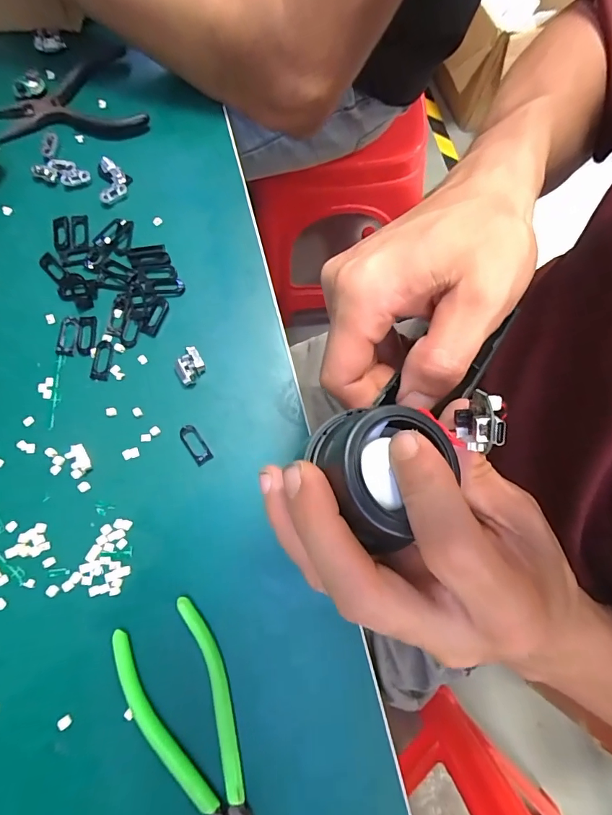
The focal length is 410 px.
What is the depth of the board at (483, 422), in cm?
15.8
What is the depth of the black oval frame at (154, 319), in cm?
29.7
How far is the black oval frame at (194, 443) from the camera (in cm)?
27.8
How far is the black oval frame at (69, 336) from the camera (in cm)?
29.1
